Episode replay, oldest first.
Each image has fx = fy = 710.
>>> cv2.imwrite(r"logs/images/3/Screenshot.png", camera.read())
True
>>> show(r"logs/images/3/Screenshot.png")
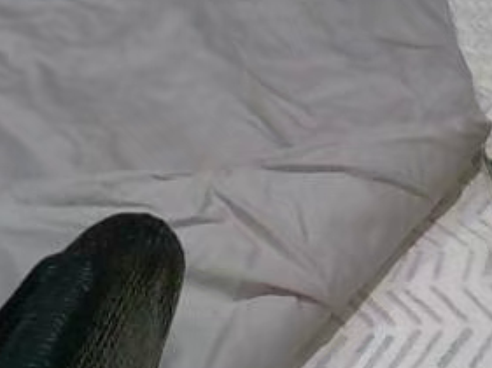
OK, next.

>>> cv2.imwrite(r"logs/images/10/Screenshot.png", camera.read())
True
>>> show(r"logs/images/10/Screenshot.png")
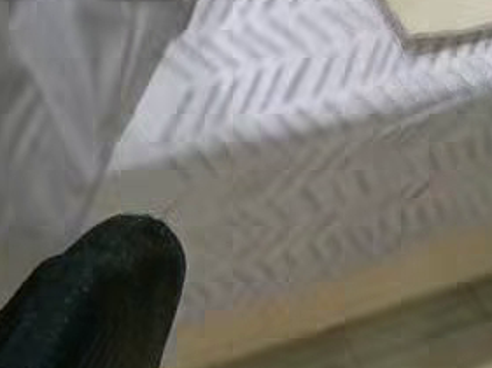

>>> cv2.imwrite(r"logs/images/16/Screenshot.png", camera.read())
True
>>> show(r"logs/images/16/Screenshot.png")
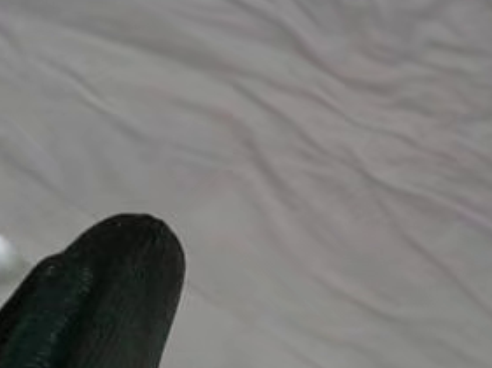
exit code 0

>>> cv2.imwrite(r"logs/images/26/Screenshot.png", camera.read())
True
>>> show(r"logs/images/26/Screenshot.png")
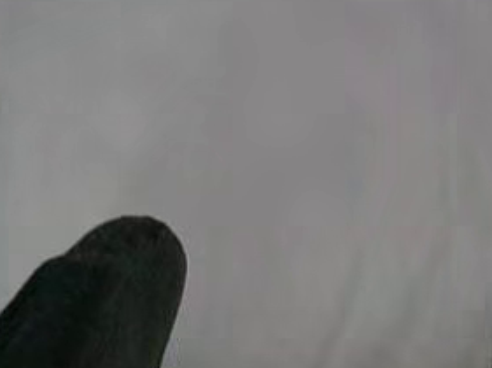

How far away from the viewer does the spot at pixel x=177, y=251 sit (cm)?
10.4 cm
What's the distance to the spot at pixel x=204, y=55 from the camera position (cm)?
39.7 cm
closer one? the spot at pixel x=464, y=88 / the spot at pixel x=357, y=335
The spot at pixel x=357, y=335
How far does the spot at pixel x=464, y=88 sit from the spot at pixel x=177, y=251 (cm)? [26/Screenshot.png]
29.3 cm
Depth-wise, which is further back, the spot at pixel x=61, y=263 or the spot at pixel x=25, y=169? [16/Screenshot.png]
The spot at pixel x=25, y=169
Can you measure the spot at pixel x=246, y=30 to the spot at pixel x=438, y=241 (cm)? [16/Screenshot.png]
32.0 cm
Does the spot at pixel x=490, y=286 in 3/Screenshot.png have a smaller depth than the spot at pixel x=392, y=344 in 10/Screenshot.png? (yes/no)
Yes
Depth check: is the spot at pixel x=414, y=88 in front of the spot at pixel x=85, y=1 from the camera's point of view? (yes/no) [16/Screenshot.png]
Yes
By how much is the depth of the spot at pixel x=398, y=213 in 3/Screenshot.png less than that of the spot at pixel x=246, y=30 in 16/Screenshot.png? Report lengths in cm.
21.4 cm
